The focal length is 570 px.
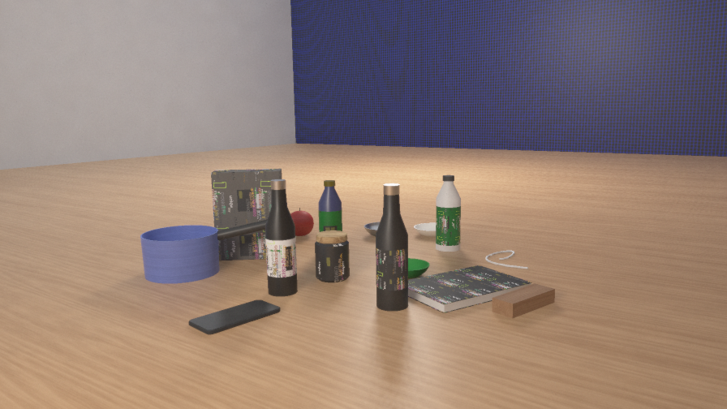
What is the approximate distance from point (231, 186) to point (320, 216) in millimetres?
235

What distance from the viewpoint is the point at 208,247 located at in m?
1.27

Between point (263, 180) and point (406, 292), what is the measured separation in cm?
51.7

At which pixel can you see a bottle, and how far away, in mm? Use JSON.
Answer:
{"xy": [392, 254], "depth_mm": 1027}

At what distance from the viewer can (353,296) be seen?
1.13 m

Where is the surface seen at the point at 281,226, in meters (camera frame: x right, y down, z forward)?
(-0.162, 0.044, 1.116)

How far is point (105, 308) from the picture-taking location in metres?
1.08

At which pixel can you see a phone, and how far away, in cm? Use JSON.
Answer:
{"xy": [234, 316], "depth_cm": 100.8}

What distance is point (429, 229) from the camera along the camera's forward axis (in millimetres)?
1696

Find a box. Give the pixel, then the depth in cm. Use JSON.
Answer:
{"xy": [241, 208], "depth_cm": 139.8}

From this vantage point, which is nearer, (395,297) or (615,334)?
(615,334)

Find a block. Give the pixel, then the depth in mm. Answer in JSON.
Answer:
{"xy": [522, 300], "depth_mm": 1013}

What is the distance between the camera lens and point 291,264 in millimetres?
1137

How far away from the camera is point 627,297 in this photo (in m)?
1.10

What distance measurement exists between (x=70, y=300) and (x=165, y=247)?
207 millimetres

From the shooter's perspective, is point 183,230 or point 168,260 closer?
point 168,260

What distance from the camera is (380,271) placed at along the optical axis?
3.424ft

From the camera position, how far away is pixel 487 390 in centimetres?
74.9

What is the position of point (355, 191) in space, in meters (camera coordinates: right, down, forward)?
(-0.034, -0.056, 2.532)

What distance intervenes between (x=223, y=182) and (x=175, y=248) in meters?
0.23

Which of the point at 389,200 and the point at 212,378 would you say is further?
the point at 389,200
